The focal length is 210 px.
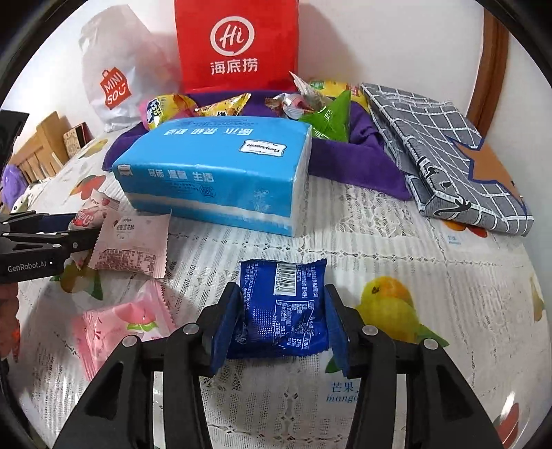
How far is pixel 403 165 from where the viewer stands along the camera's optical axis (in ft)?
0.658

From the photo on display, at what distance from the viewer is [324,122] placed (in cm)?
21.5

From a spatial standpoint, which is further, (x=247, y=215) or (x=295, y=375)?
(x=247, y=215)

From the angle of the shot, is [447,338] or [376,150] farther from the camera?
[376,150]

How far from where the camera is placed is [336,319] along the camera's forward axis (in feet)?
0.272

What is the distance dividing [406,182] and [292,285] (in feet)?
0.578

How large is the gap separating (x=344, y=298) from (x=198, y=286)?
3.66 inches

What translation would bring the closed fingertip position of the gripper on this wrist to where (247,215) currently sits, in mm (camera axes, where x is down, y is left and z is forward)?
(-50, 23, 13)

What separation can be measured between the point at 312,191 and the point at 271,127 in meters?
0.070

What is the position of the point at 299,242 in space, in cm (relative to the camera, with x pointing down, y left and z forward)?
(0.5, -1.4, 15.1)

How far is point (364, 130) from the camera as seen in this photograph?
0.207m

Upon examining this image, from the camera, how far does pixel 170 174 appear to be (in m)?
0.126

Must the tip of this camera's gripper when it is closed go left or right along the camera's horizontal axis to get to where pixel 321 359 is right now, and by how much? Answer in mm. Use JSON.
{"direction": "right", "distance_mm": 21}

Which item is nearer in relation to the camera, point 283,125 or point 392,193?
point 283,125

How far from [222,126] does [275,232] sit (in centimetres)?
9.1

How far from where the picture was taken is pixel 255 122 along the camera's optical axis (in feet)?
0.484

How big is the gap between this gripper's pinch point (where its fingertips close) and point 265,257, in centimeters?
2.8

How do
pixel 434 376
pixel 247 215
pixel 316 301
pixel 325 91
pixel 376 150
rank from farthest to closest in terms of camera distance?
pixel 325 91
pixel 376 150
pixel 247 215
pixel 316 301
pixel 434 376

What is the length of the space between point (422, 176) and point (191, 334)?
8.78 inches

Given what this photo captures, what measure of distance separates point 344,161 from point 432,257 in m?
0.117

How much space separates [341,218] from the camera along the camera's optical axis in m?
0.168

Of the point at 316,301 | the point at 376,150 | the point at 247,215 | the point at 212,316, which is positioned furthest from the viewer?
the point at 376,150

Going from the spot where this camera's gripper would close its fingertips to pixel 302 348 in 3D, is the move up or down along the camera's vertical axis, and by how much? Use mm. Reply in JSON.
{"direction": "down", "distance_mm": 20}

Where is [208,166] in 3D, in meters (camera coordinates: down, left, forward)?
(-0.041, 0.043, 0.117)

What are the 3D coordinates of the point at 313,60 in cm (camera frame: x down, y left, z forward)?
(-38.2, -7.2, 34.5)

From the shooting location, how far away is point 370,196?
0.612 ft

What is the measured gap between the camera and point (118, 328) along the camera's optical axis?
78 millimetres
